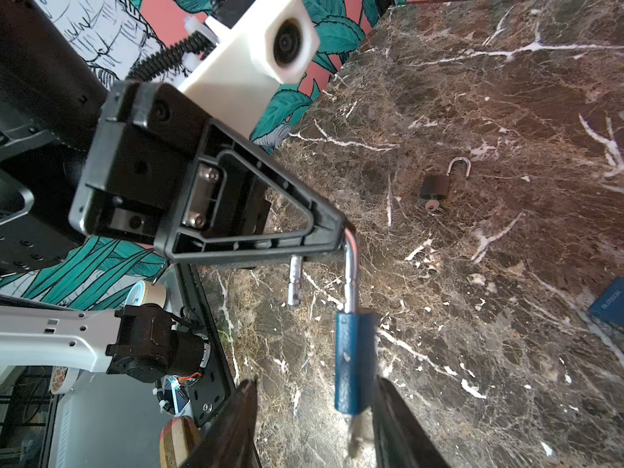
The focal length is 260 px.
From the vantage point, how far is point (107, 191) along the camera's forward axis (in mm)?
106

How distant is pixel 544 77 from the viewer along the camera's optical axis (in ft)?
1.10

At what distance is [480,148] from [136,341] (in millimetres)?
510

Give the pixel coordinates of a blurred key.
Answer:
(358, 440)

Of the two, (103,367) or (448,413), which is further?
(103,367)

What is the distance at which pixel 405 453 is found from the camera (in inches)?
2.31

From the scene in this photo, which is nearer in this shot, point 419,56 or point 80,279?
point 419,56

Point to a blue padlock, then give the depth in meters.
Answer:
[356,365], 0.098 meters

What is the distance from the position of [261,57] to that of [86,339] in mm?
371

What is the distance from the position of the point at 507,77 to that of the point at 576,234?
23.1 centimetres

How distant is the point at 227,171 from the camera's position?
12.7 centimetres

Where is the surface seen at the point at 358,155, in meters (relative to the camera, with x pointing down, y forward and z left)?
(-0.126, 0.459, -0.081)

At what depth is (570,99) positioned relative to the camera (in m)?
0.31

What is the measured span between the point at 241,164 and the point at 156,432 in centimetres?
52.5

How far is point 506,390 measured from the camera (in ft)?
0.75

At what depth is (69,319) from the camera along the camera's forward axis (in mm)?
321

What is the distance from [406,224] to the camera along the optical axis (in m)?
0.35

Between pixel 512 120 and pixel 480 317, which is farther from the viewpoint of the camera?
pixel 512 120

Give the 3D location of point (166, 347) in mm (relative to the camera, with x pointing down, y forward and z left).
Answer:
(154, 375, 210)
